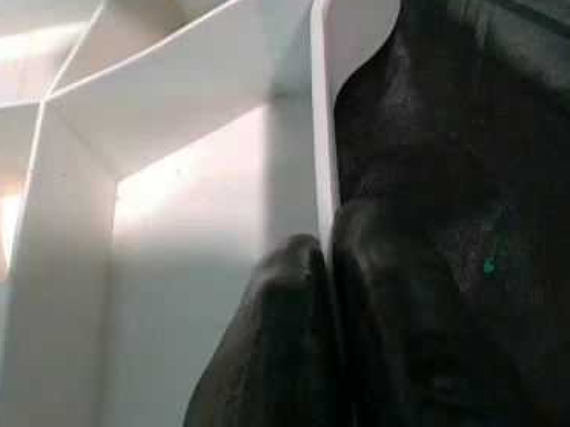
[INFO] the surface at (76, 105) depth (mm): 145
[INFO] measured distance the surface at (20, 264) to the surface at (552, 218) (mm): 115
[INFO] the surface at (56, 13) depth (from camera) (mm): 199
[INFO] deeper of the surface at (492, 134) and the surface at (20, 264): surface at (492, 134)
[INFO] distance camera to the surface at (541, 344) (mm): 128
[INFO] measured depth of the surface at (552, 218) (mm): 141
